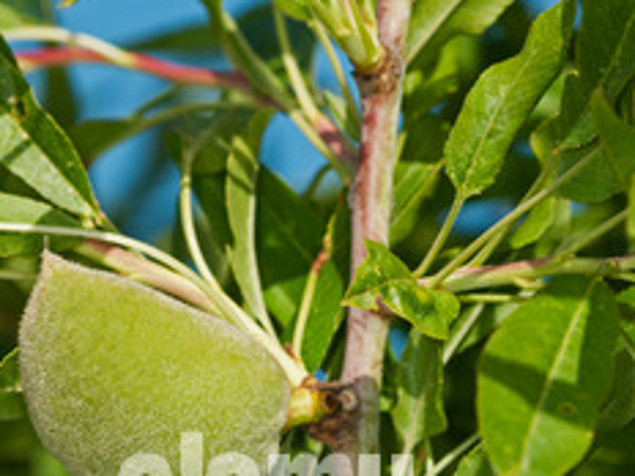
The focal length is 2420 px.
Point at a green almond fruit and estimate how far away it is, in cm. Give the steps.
Position in the image: (143, 384)
Edge pixels: (20, 329), (277, 441)
Apparent size = sqrt((277 - 20)**2 + (441 - 329)**2) = 280 px
Real size ~ 3.5 cm
Distance = focal length * real size / apparent size = 2420 * 3.5 / 280 = 30.2 cm
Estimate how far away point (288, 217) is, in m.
0.36
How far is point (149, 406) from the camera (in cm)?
30.2
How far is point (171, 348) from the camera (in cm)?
30.3
